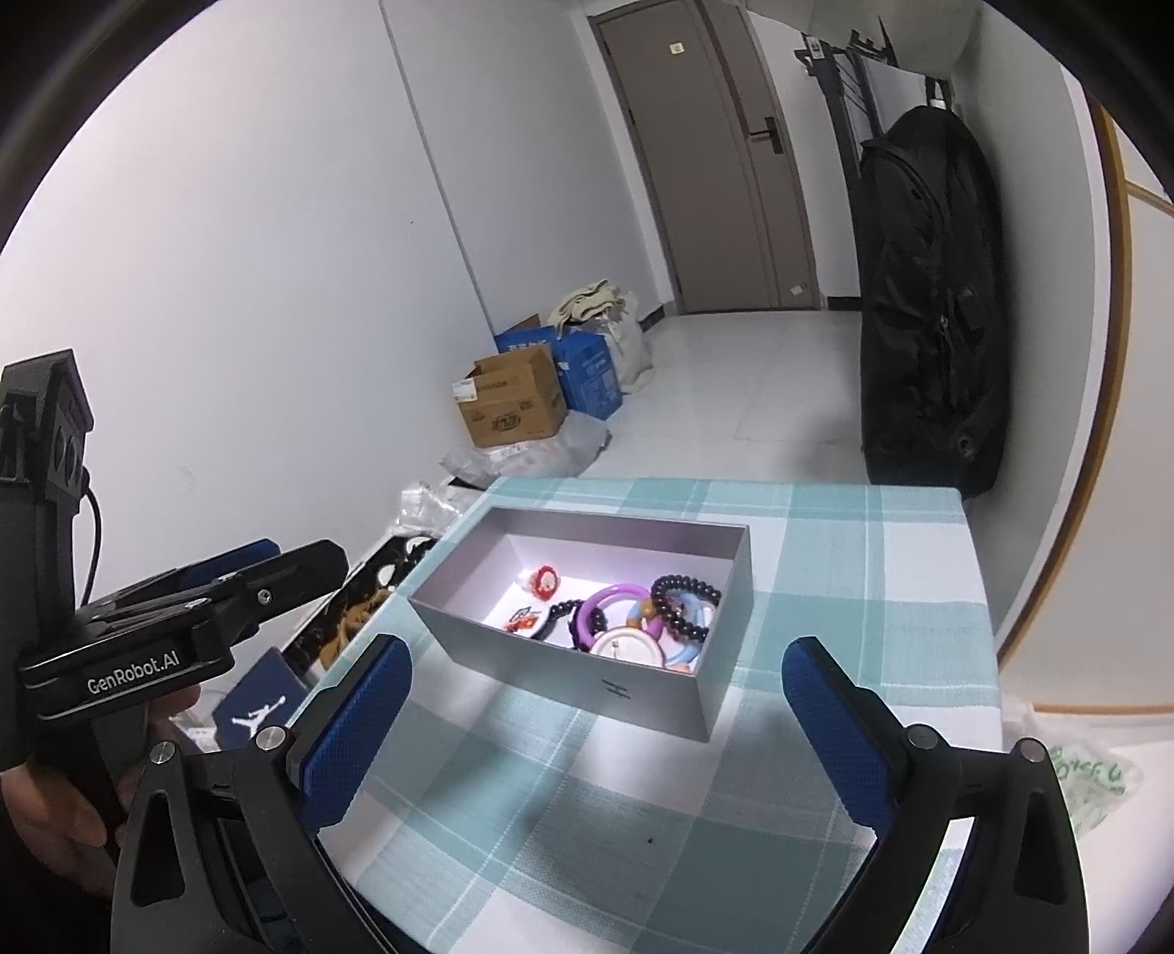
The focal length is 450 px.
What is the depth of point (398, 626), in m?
0.328
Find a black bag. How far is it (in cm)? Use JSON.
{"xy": [935, 392], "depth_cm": 33.6}
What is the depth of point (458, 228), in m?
1.196
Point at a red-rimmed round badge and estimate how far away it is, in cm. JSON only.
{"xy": [544, 581], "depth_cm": 31.4}
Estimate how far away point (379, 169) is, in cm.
89.3
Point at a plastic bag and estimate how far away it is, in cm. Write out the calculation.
Pixel: (564, 455)
Edge pixels: (461, 479), (609, 432)
Size in the image = sqrt((609 - 461)^2 + (479 - 432)^2) = 155 px
True size ≈ 45.8 cm
Depth = focal length * true size / size in the image = 450 * 45.8 / 155 = 133.0 cm
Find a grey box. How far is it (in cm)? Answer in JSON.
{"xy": [475, 588], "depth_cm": 30.4}
